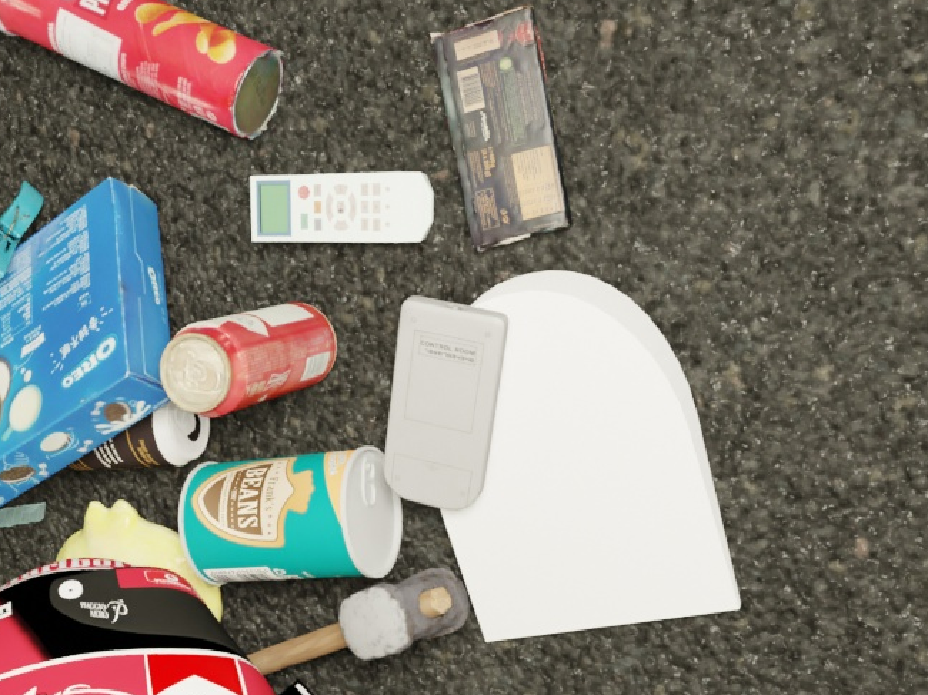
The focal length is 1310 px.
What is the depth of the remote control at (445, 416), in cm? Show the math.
Opposite edges: (456, 303), (427, 505)
Physical size parallel to the image plane ≈ 14.5 cm
Size in the image = √((456 − 427)² + (505 − 303)²) = 204 px
Distance from the camera = focal length × physical size / size in the image = 1310 × 14.5 / 204 = 93.1 cm
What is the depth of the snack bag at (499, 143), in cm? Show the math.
Opposite edges: (480, 20), (524, 239)
Physical size parallel to the image plane ≈ 15.6 cm
Size in the image = √((524 − 480)² + (239 − 20)²) = 223 px
Distance from the camera = focal length × physical size / size in the image = 1310 × 15.6 / 223 = 91.6 cm
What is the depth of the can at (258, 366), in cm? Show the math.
Opposite edges: (160, 378), (337, 342)
Physical size parallel to the image plane ≈ 13.2 cm
Size in the image = √((337 − 160)² + (378 − 342)²) = 181 px
Distance from the camera = focal length × physical size / size in the image = 1310 × 13.2 / 181 = 95.5 cm
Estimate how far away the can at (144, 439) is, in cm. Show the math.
Opposite edges: (78, 458), (201, 454)
Physical size parallel to the image plane ≈ 10.2 cm
Size in the image = √((201 − 78)² + (458 − 454)²) = 123 px
Distance from the camera = focal length × physical size / size in the image = 1310 × 10.2 / 123 = 108.6 cm
